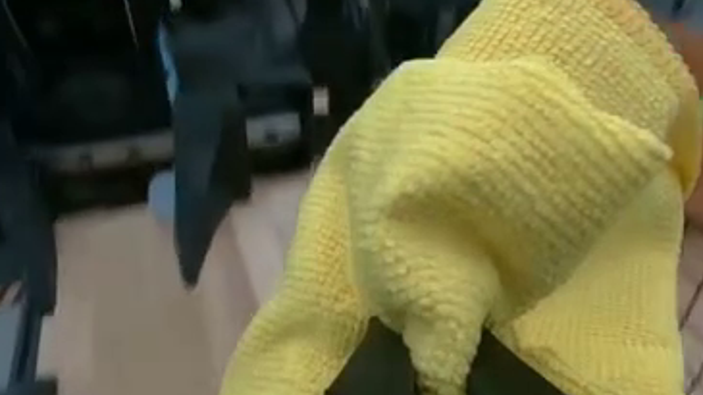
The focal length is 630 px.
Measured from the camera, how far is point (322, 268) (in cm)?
10.6

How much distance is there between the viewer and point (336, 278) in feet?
0.343

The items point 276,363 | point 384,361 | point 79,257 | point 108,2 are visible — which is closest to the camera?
point 384,361

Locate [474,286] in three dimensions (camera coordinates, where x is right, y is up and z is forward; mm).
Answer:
(18, -13, 91)

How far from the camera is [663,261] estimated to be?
10.9 cm

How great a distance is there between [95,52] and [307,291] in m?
0.193

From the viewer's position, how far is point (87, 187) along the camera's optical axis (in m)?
0.705

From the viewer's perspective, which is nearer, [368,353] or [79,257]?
[368,353]

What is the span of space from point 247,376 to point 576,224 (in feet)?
0.198

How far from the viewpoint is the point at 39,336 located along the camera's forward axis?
0.533 meters

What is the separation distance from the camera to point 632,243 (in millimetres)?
109

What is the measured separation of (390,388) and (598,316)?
46 mm

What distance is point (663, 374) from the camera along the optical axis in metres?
0.099

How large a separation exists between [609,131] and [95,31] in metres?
0.218

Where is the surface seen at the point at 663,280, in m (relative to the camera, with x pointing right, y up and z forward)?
(0.055, -0.015, 0.108)

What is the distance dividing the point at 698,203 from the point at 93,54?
50.5cm

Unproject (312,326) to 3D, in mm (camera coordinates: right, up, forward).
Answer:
(-6, -22, 104)

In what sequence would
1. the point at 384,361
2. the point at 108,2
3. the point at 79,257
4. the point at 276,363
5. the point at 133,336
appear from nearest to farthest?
the point at 384,361, the point at 276,363, the point at 108,2, the point at 133,336, the point at 79,257

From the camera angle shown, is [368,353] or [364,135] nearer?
[368,353]

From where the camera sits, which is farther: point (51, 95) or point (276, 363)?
point (51, 95)

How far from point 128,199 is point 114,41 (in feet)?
1.562

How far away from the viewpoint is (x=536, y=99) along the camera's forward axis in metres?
0.092

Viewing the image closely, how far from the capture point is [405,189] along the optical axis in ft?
0.303
